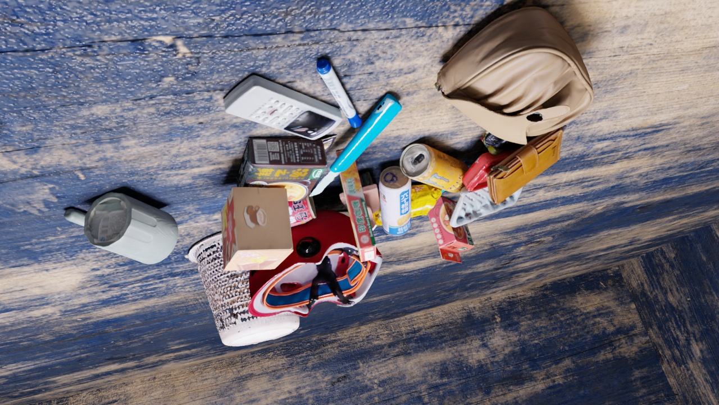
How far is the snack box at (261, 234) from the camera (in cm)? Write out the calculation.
Edges: (257, 187), (257, 269)
Actual size parallel to the image plane ≈ 11.6 cm
Apparent size = 269 − 187 = 82 px
Focal length ≈ 520 px
Depth = focal length × actual size / apparent size = 520 × 11.6 / 82 = 73.6 cm
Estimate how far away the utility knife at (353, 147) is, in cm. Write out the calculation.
Edges: (395, 97), (317, 194)
Actual size parallel to the image plane ≈ 17.3 cm
Apparent size = √((395 − 317)² + (194 − 97)²) = 124 px
Depth = focal length × actual size / apparent size = 520 × 17.3 / 124 = 72.5 cm
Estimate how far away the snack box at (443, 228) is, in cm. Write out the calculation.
Edges: (440, 197), (461, 262)
Actual size parallel to the image plane ≈ 14.7 cm
Apparent size = √((461 − 440)² + (262 − 197)²) = 68 px
Depth = focal length × actual size / apparent size = 520 × 14.7 / 68 = 112.4 cm
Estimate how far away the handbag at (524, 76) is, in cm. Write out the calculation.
Edges: (467, 116), (567, 32)
Actual size parallel to the image plane ≈ 15.9 cm
Apparent size = √((567 − 467)² + (116 − 32)²) = 131 px
Depth = focal length × actual size / apparent size = 520 × 15.9 / 131 = 63.1 cm
